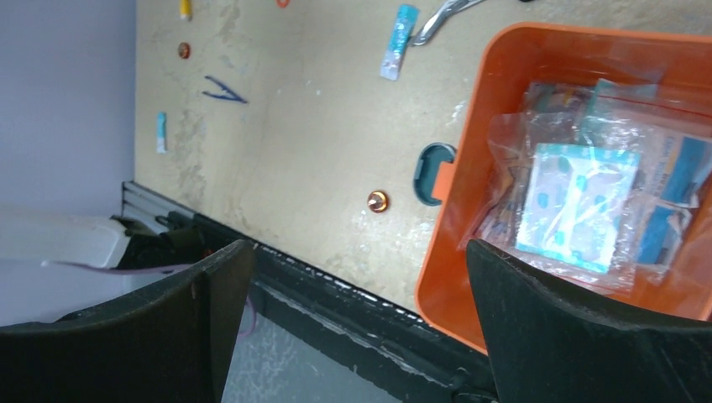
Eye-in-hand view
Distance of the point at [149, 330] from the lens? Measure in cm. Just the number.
7.7

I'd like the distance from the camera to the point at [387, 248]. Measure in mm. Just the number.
438

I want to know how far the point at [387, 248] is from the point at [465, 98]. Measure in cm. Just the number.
18.9

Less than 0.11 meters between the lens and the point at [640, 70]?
no

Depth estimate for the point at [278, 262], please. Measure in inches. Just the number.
21.4

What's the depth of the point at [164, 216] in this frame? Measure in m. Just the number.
0.705

